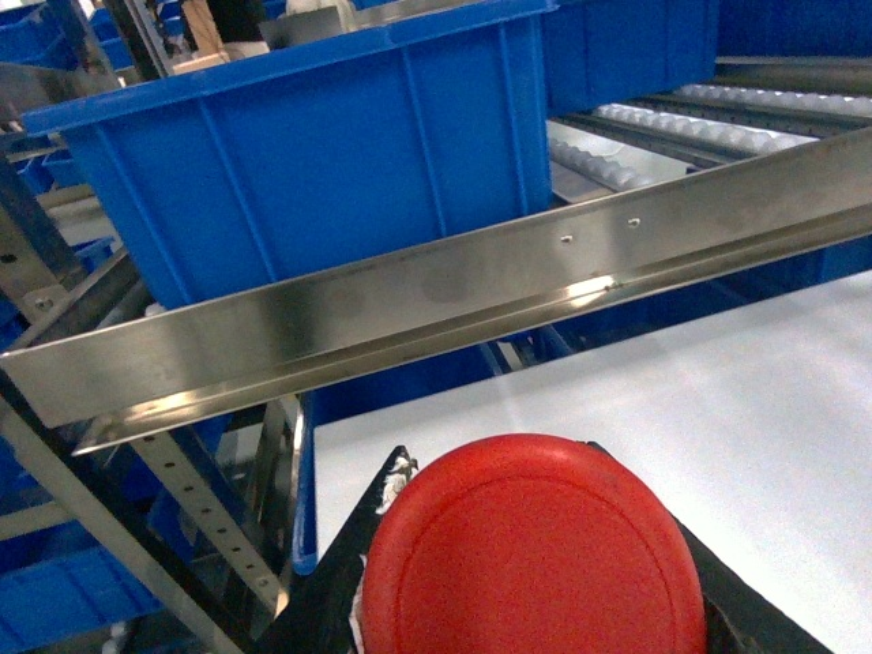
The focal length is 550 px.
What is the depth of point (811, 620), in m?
0.341
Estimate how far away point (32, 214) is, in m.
0.502
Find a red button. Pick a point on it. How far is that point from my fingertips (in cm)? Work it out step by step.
Where the fingertips would meet: at (495, 464), depth: about 10.0 cm
Red button: at (525, 544), depth: about 6.4 cm
Ahead = object depth - fingertip depth = 6.4 - 10.0 = -3.6 cm
Right of the fingertips: about 0.0 cm
Down from the fingertips: about 0.1 cm
Total distance = sqrt(ahead^2 + right^2 + down^2) = sqrt((-3.6)^2 + 0.0^2 + 0.1^2) = 3.6 cm
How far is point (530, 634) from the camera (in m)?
0.063
